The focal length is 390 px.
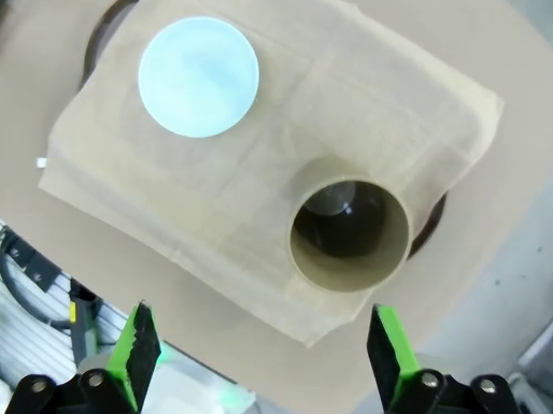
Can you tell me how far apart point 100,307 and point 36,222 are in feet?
0.82

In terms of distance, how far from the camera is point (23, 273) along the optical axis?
0.62 m

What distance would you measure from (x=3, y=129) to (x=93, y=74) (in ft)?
0.54

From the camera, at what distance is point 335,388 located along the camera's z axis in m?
0.49

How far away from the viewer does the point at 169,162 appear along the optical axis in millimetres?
406

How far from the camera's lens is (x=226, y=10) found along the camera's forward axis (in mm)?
362

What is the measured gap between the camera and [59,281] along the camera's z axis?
62.1 cm

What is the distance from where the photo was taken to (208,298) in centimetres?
46.1

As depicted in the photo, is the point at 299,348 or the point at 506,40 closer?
the point at 506,40

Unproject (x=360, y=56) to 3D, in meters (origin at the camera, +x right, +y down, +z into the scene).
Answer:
(0.086, -0.151, 0.367)

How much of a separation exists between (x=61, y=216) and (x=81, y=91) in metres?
0.16

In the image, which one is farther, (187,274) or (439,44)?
(187,274)

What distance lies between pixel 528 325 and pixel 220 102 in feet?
5.50

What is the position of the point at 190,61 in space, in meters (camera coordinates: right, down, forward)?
(-0.078, -0.133, 0.336)

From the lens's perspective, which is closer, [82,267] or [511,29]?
[511,29]

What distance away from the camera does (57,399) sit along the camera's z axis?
0.08 m

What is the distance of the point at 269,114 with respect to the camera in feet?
1.28

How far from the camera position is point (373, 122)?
39.0 cm

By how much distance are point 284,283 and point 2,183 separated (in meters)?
0.39

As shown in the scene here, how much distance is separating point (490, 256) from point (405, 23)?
0.29 metres

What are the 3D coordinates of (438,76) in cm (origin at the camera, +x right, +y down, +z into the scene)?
(16.7, -13.3, 36.3)
